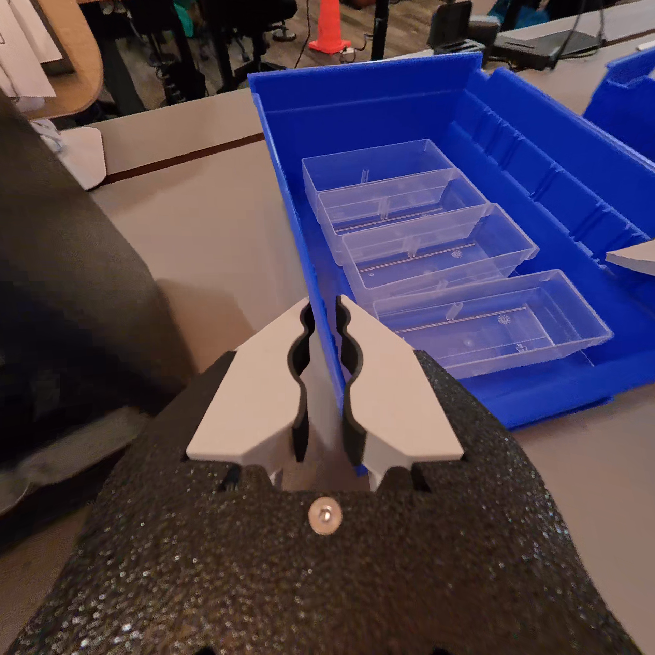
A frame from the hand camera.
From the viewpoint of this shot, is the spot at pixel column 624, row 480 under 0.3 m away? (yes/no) yes
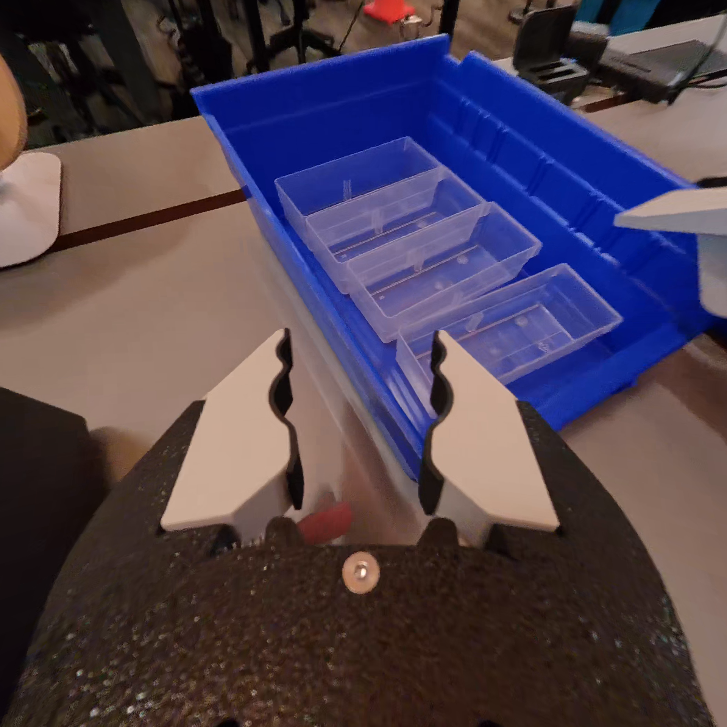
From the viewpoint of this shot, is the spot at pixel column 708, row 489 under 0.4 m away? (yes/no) yes
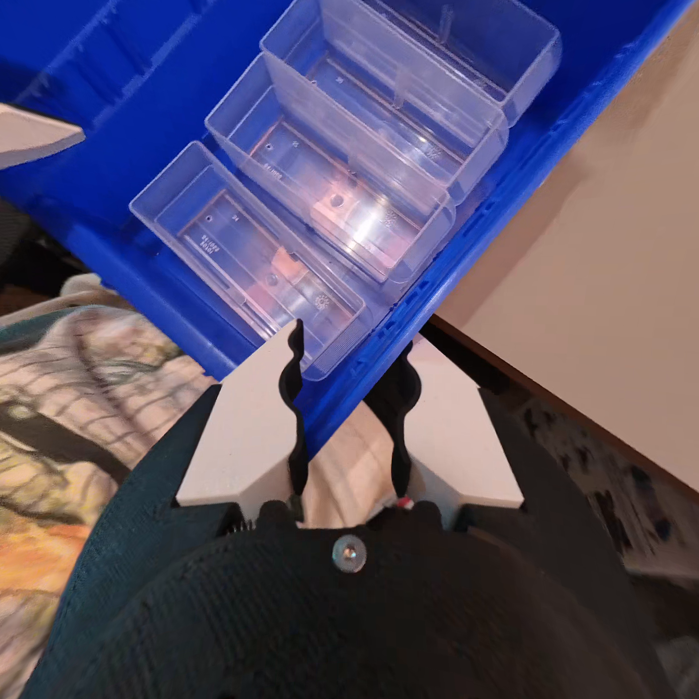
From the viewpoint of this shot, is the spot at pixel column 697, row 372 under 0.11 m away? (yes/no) no
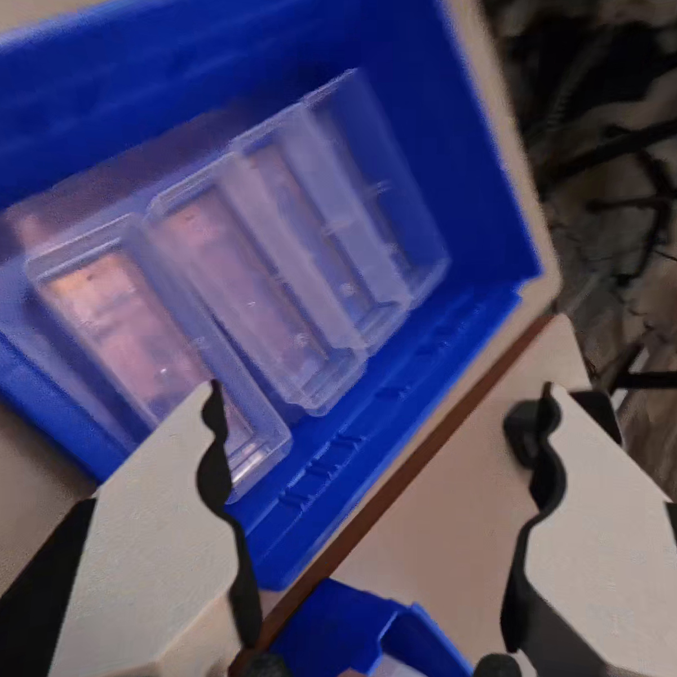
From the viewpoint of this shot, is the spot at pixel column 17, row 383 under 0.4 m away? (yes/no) yes
